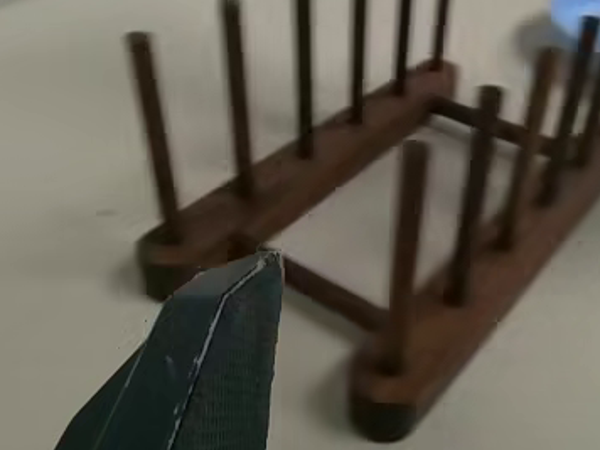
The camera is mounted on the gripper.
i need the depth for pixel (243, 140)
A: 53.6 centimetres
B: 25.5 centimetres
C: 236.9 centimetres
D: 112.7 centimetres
B
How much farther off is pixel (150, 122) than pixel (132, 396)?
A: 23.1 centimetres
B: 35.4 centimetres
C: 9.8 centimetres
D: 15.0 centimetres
D
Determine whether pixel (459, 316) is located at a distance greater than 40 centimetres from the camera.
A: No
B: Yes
A
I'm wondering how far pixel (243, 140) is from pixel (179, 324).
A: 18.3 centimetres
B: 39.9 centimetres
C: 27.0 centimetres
A
